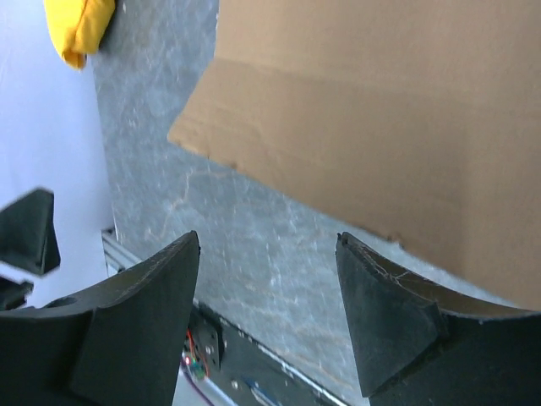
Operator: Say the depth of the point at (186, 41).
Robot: 34.4 centimeters
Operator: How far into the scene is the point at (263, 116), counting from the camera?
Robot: 18.2 centimeters
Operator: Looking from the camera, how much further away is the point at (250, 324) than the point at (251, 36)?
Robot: 17.9 centimeters
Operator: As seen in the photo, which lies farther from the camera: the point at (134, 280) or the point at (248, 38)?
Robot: the point at (248, 38)
